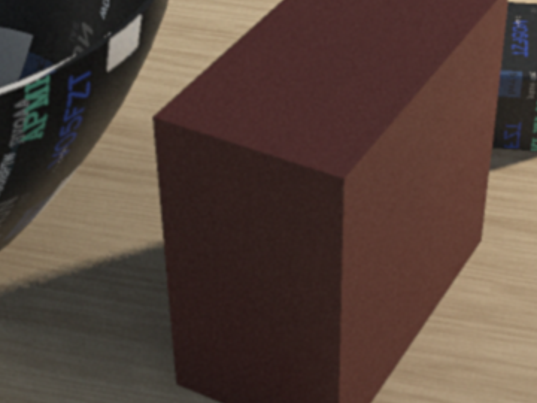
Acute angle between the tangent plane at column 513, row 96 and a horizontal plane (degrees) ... 90
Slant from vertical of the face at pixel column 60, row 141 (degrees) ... 26
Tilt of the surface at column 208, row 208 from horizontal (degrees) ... 90
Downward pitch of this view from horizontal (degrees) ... 38
